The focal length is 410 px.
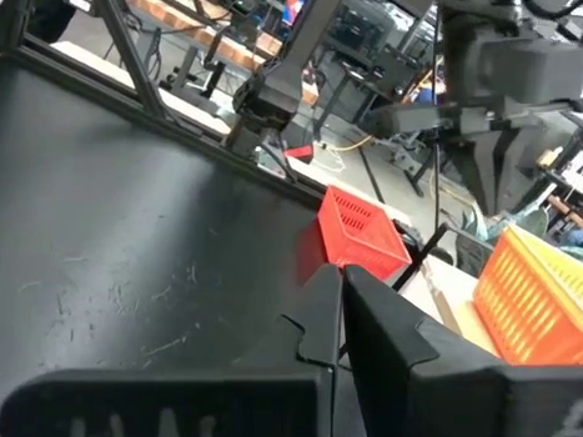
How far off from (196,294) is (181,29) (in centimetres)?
128.8

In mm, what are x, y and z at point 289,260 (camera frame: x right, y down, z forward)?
(-3, 50, 489)

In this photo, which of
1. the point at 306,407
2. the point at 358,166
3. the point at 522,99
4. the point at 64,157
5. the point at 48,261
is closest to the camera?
the point at 306,407

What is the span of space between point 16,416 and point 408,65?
12.822 feet

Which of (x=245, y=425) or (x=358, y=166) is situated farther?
(x=358, y=166)

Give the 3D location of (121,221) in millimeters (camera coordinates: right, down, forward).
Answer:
(-163, 3, 399)

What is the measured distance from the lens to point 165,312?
335 millimetres

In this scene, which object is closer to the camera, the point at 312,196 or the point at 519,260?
the point at 519,260

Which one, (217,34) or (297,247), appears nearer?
(297,247)

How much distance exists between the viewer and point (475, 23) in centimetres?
28.4

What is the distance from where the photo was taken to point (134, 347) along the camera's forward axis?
11.62 inches

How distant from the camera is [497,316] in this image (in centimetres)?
27.4

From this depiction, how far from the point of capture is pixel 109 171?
458mm

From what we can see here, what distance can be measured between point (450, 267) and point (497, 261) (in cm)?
5.6

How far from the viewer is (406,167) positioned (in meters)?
3.906

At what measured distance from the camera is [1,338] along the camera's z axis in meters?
0.256

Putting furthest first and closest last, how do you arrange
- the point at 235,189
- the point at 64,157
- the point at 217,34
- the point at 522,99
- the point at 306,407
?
the point at 217,34 > the point at 235,189 > the point at 64,157 > the point at 522,99 > the point at 306,407

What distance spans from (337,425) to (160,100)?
491mm

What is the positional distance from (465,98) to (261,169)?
1.228 ft

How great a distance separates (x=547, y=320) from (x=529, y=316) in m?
0.015

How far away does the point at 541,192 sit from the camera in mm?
3558

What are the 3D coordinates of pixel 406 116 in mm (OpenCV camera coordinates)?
(84, -74, 293)

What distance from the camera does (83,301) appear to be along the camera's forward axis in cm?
30.6
